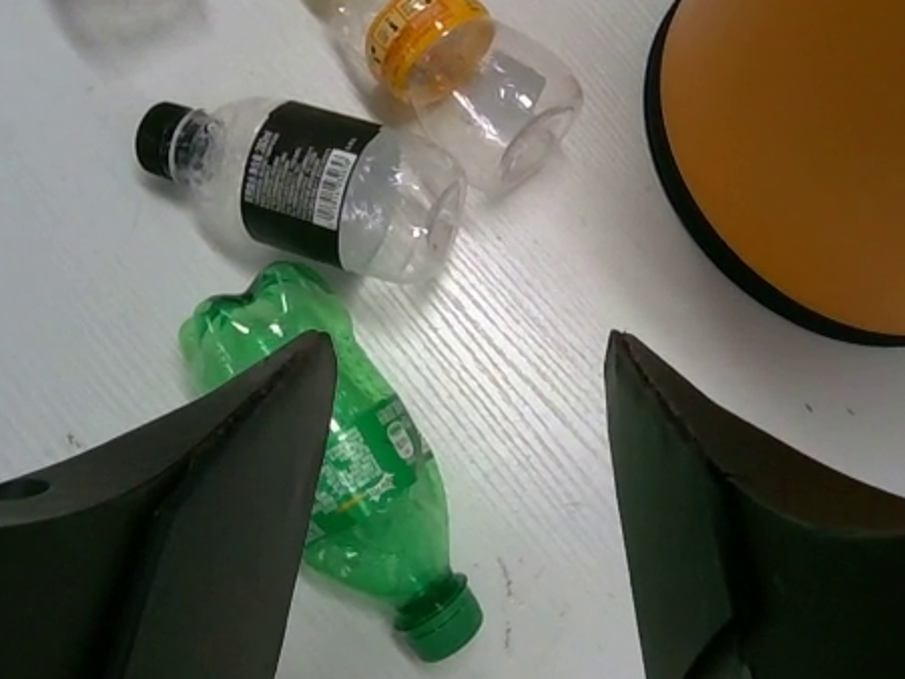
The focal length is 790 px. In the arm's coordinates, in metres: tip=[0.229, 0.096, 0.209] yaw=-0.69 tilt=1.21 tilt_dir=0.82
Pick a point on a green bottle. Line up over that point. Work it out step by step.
Green bottle: at (378, 525)
Where the gripper would land: (417, 436)
Offset right in the picture ≈ -0.012 m
Offset up in the picture ≈ -0.032 m
Picture right, in the arm's axes = (cos(yaw), sin(yaw)) = (cos(-0.69), sin(-0.69)) = (0.771, -0.637)
Picture up, in the arm's axes = (-sin(yaw), cos(yaw)) = (0.637, 0.771)
Move = offset right * picture right + offset up * picture up = -0.012 * (0.771, -0.637) + (-0.032) * (0.637, 0.771) = (-0.030, -0.017) m
Target = tip + move = (0.229, 0.096) + (-0.030, -0.017) = (0.199, 0.079) m
Distance to move = sqrt((-0.030)^2 + (-0.017)^2) = 0.034 m
Lined up before moving (within 0.02 m)? 0.034 >= 0.02, so no
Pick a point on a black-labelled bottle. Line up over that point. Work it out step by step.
Black-labelled bottle: at (308, 181)
Where the gripper would land: (417, 436)
Offset right in the picture ≈ -0.046 m
Offset up in the picture ≈ 0.090 m
Picture right, in the arm's axes = (cos(yaw), sin(yaw)) = (cos(-0.69), sin(-0.69)) = (0.771, -0.637)
Picture up, in the arm's axes = (-sin(yaw), cos(yaw)) = (0.637, 0.771)
Move = offset right * picture right + offset up * picture up = -0.046 * (0.771, -0.637) + 0.090 * (0.637, 0.771) = (0.022, 0.099) m
Target = tip + move = (0.229, 0.096) + (0.022, 0.099) = (0.251, 0.195) m
Distance to move = sqrt(0.022^2 + 0.099^2) = 0.101 m
Lined up before moving (within 0.02 m)? 0.101 >= 0.02, so no
